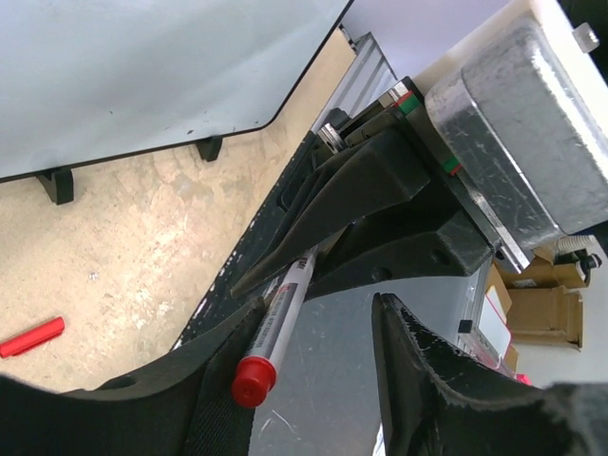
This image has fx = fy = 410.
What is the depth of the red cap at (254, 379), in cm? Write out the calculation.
Real size ≈ 1.1 cm
Opposite edges: (247, 406), (261, 357)
Size in the image = √((261 − 247)² + (406 − 357)²) = 51 px
Depth = focal length × real size ÷ size in the image = 410 × 1.1 ÷ 51 = 8.8 cm
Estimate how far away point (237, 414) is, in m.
0.089
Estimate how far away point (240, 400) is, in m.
0.088
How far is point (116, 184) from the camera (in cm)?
37.0
